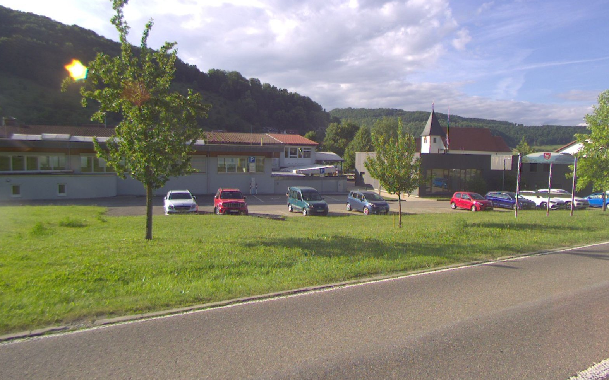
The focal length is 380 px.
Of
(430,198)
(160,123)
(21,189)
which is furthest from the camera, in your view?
(430,198)

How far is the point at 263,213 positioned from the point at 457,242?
45.6 ft

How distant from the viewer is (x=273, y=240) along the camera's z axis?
9984mm

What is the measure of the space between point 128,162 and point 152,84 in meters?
2.39

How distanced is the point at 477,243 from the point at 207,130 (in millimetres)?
55877

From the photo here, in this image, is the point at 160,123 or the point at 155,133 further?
the point at 160,123

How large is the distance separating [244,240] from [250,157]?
97.5 ft

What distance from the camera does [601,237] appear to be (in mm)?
9685

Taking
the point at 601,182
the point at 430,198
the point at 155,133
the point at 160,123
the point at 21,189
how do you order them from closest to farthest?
the point at 155,133
the point at 160,123
the point at 601,182
the point at 21,189
the point at 430,198

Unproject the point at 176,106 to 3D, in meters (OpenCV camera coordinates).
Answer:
(-3.89, -2.42, 11.45)

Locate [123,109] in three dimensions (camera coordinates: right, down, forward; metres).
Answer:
(-5.67, -2.43, 11.82)

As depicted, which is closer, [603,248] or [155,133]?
[603,248]

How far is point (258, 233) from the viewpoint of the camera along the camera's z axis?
12.0m

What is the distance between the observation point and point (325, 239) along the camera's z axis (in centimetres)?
1040

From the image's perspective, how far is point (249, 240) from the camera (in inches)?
396

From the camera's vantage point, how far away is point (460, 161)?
154 feet

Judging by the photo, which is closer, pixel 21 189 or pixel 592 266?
pixel 592 266

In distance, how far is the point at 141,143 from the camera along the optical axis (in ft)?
32.5

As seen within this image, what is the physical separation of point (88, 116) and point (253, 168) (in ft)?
97.6

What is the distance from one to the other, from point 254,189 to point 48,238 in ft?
94.4

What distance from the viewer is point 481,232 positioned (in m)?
12.4

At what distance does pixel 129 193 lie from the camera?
112ft

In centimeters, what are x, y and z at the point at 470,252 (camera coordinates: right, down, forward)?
(332, 120, 771)
